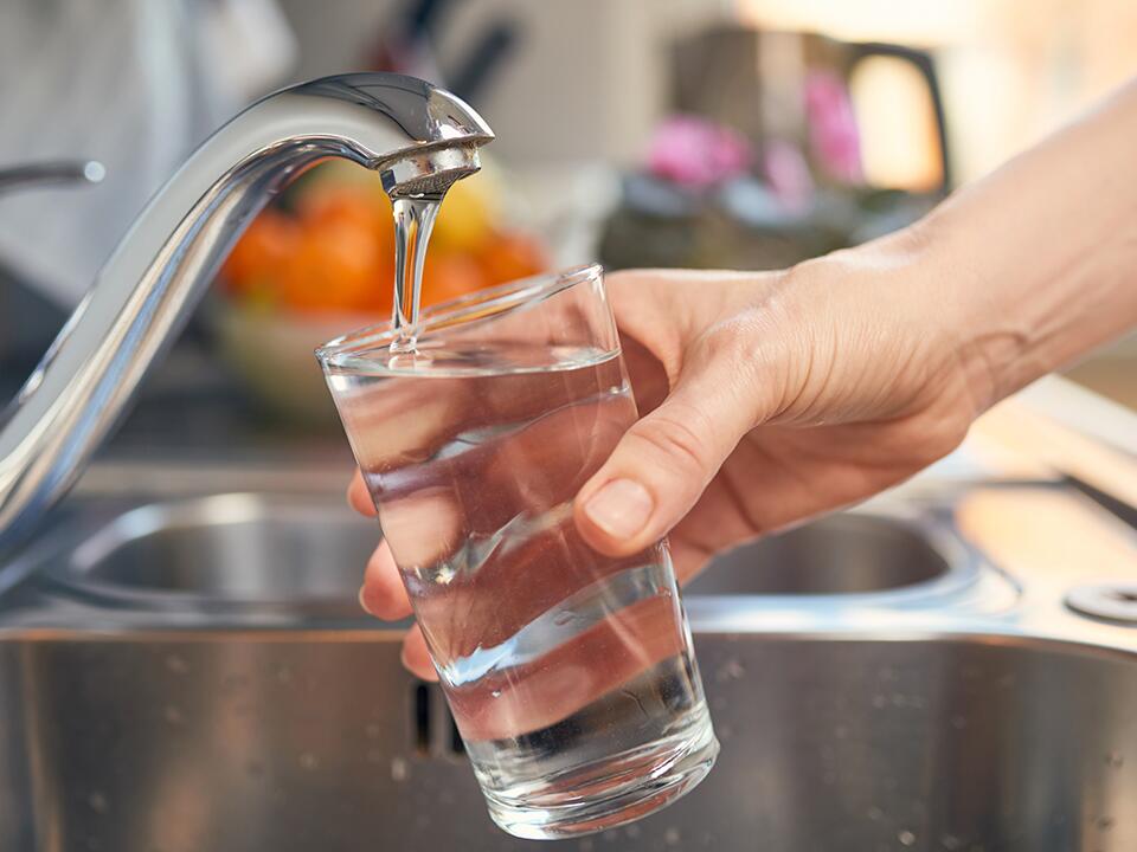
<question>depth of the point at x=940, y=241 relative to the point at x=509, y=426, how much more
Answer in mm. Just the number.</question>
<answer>127</answer>
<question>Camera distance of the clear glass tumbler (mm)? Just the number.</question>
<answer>493</answer>
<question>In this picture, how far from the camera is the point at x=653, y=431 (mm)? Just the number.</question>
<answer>499</answer>
